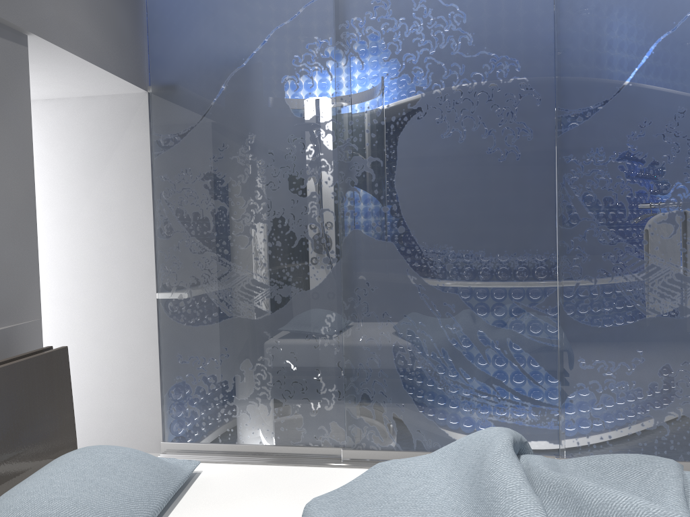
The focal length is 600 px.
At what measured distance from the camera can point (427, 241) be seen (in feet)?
9.86

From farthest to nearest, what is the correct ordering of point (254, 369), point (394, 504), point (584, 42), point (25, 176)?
point (254, 369)
point (584, 42)
point (25, 176)
point (394, 504)

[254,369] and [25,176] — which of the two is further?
[254,369]

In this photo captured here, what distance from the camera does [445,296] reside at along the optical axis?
9.86ft

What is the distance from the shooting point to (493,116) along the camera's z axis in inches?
115

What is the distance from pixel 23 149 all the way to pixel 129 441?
71.5 inches

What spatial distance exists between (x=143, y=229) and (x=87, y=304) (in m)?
0.55

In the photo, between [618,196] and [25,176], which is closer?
[25,176]

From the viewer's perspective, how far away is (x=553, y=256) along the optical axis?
2.91 metres

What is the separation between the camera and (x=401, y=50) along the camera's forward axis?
2981mm

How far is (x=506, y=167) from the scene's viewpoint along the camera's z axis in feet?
9.60

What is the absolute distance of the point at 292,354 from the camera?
317cm

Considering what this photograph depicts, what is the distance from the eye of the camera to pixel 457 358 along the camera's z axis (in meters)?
3.01

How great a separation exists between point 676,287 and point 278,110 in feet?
7.00

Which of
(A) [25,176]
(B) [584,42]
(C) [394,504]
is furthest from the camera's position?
(B) [584,42]

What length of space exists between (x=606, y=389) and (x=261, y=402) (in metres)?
1.75

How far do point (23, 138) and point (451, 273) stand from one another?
1.97m

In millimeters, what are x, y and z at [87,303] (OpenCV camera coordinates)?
(-1448, 256, 3367)

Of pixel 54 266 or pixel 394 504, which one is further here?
pixel 54 266

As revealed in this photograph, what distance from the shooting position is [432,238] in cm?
300

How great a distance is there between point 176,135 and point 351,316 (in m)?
1.35

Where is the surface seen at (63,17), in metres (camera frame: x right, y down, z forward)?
(-1.17, -1.00, 2.49)

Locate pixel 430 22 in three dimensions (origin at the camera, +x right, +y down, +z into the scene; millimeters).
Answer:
(424, -1167, 2953)
